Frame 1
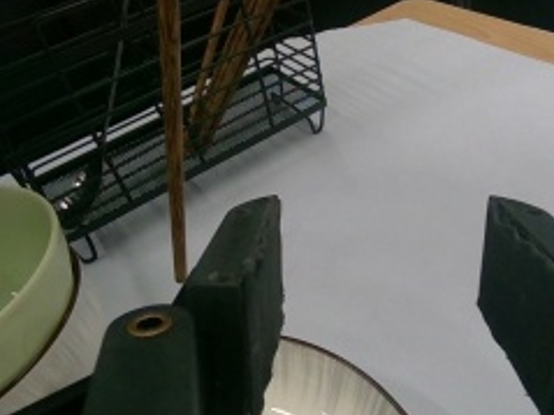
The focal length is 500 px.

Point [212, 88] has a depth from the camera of 33.9 cm.
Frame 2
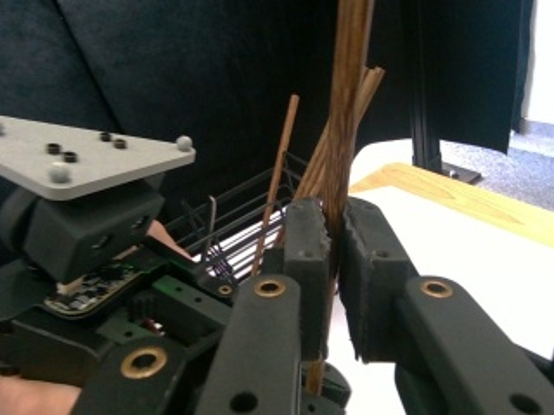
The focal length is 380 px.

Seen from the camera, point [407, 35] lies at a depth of 131.2 cm.
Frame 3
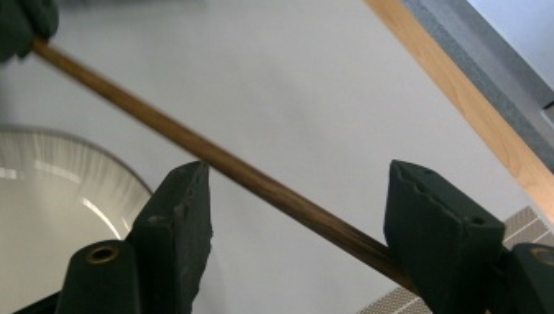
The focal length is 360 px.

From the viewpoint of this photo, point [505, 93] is 151.2 cm away.
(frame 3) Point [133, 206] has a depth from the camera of 19.8 cm.
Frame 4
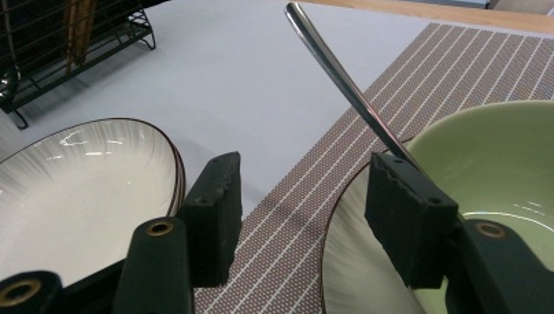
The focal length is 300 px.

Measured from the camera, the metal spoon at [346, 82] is 11.9 cm away.
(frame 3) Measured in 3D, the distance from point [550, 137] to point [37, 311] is 177.5 cm.
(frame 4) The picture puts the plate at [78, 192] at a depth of 23.8 cm.
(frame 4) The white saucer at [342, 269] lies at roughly 14.6 cm from the camera.
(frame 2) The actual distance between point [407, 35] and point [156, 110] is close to 90.6 cm.
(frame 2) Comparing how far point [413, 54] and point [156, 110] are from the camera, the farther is point [413, 54].
